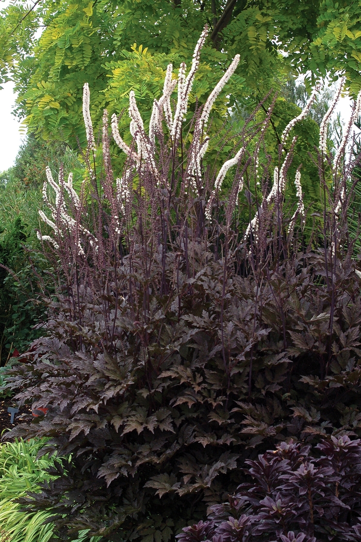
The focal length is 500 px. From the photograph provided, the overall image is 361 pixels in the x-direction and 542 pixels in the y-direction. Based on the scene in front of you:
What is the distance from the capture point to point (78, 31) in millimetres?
6934

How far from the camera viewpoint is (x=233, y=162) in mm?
3010

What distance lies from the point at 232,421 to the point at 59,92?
5.96 metres

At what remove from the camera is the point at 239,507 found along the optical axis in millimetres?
2062

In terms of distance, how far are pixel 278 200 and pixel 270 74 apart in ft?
19.7

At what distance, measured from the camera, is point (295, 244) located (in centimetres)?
423

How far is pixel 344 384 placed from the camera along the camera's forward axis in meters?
2.57

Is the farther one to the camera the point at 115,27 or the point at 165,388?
the point at 115,27

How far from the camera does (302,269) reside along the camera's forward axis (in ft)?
11.3

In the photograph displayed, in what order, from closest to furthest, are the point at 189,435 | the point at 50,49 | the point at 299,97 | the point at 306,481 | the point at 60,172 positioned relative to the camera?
1. the point at 306,481
2. the point at 189,435
3. the point at 60,172
4. the point at 50,49
5. the point at 299,97

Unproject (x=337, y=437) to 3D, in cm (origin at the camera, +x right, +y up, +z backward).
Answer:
(76, -81, -245)

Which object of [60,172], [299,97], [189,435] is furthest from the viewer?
[299,97]

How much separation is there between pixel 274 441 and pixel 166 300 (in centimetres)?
96

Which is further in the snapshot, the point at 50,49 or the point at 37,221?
the point at 37,221

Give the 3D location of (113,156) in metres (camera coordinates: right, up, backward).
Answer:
(-0.81, 1.38, -6.03)

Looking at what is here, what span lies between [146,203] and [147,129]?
140 inches

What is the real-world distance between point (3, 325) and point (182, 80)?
15.7 ft

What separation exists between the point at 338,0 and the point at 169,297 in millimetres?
6087

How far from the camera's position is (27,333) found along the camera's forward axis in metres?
6.24

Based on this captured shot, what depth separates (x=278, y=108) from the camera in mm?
7949

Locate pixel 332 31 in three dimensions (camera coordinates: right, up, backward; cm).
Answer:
(188, 297, -620)

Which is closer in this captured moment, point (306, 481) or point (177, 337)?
point (306, 481)

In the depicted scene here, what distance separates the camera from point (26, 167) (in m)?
19.3
